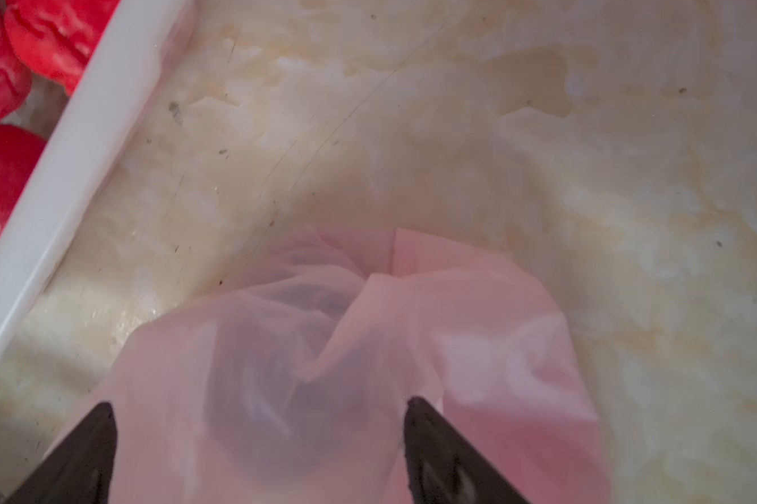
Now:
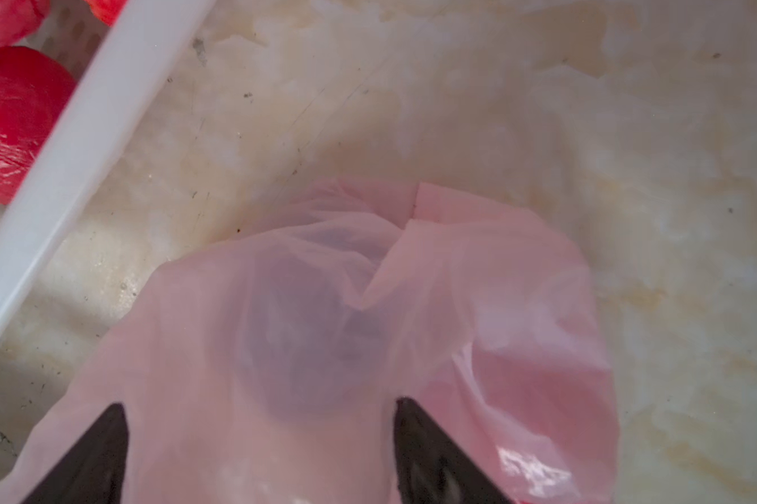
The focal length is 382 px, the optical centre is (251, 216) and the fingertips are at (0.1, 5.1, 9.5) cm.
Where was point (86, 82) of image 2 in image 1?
[43, 160]
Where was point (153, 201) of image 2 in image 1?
[138, 257]
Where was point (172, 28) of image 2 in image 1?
[117, 110]
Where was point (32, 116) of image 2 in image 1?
[10, 191]
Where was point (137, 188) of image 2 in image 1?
[122, 245]
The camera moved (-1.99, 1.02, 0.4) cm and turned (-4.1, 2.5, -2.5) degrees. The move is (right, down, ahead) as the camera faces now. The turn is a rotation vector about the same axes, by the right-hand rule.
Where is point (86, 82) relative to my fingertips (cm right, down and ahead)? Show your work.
Same point in image 1: (43, 160)
Lens distortion: small
Corrected for the turn = (43, 160) rotated by (4.1, -2.5, 2.5) degrees = (21, 120)
Parallax in x = 21 − 86 = -65 px
Pixels from centre = 21 − 251 = -230 px
Depth = (focal length × move right − pixels from centre × move ahead) ÷ parallax = (382 × (-1.99) − (-230) × 0.4) ÷ (-65) = (-760.18 − (-92)) ÷ (-65) = -668.18 ÷ (-65) = 10.3 cm
Right of the camera ≈ -4.5 cm
Down from the camera ≈ -3.4 cm
From the fingertips = (right, down, depth) − fingertips = (-4.5, -3.4, 10.3) − (0.1, 5.1, 9.5) = (-4.6, -8.5, 0.8) cm
If I closed now, would that point be between the fingertips? no
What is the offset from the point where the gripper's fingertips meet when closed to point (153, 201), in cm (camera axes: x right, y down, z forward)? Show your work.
Same point in image 1: (138, 257)
Lens distortion: small
Corrected for the turn = (138, 257) rotated by (4.1, -2.5, 2.5) degrees = (119, 225)
Parallax in x = 119 − 153 = -34 px
Pixels from centre = 119 − 251 = -132 px
Depth = (focal length × move right − pixels from centre × move ahead) ÷ parallax = (382 × (-1.99) − (-132) × 0.4) ÷ (-34) = (-760.18 − (-52.8)) ÷ (-34) = -707.38 ÷ (-34) = 20.8 cm
Right of the camera = (x − centre x) × depth ÷ focal length = (153 − 251) × 20.8 ÷ 382 = -5.3 cm
Down from the camera = (y − centre y) × depth ÷ focal length = (201 − 216) × 20.8 ÷ 382 = -0.8 cm
From the fingertips = (right, down, depth) − fingertips = (-5.3, -0.8, 20.8) − (0.1, 5.1, 9.5) = (-5.4, -5.9, 11.3) cm
If I closed now, would that point be between the fingertips? no
